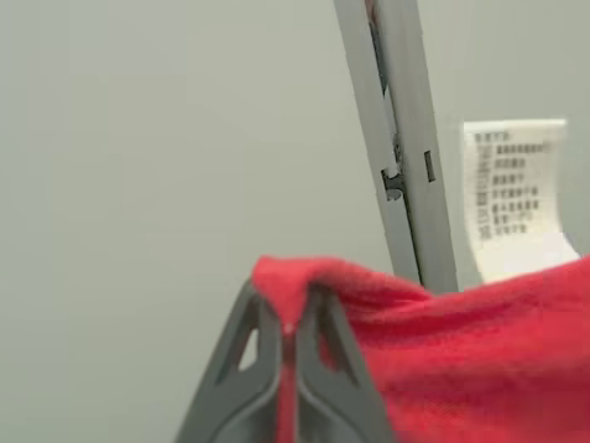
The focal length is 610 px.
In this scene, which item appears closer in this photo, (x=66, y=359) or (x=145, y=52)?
(x=145, y=52)

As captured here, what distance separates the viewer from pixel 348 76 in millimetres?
559

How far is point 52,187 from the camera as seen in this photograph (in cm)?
49.1

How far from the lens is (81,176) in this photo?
49.8 centimetres

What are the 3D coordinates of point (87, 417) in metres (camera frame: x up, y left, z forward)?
(-0.191, 0.201, 0.564)

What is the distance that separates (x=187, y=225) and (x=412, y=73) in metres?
0.254

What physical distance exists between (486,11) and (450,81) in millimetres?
69

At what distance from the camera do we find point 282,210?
57.5 centimetres

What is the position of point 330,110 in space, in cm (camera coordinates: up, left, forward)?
(10.0, -3.2, 56.2)

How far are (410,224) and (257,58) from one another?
0.239 m

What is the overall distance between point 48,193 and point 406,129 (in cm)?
33.6

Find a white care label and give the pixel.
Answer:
[513,196]

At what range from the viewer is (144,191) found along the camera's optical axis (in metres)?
0.521

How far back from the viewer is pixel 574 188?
2.250 ft

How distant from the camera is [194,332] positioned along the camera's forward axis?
0.580 m

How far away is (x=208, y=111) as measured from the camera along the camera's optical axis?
0.522m

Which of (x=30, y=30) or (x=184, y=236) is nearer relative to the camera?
(x=30, y=30)

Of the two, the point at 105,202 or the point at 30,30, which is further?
the point at 105,202
